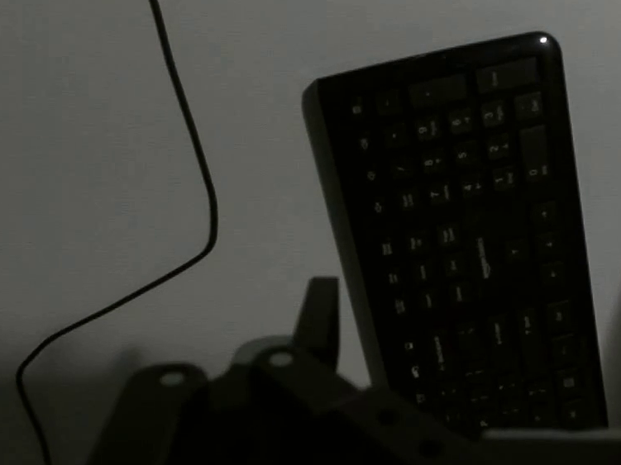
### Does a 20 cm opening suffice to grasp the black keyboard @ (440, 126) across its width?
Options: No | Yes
Yes

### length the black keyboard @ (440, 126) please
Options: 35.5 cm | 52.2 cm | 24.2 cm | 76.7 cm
24.2 cm

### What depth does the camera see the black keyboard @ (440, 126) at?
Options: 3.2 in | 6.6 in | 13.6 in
13.6 in

